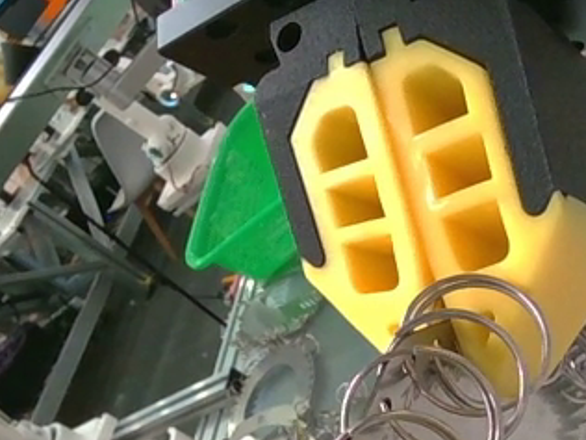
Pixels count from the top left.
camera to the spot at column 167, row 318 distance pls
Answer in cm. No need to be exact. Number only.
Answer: 354
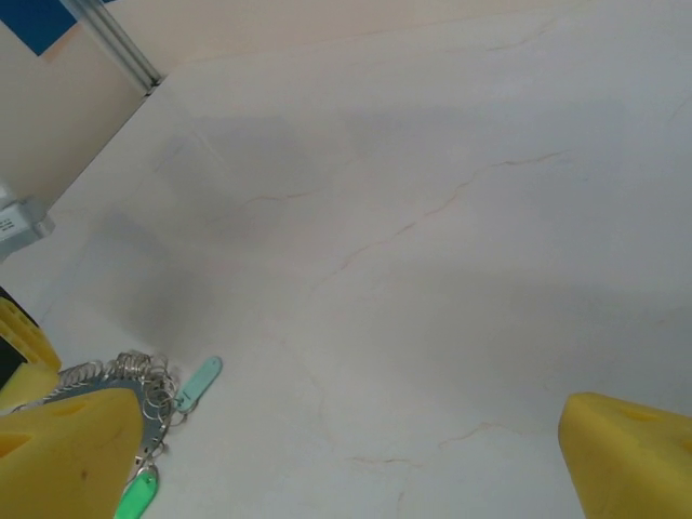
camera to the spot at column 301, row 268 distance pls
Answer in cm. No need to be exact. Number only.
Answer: 37
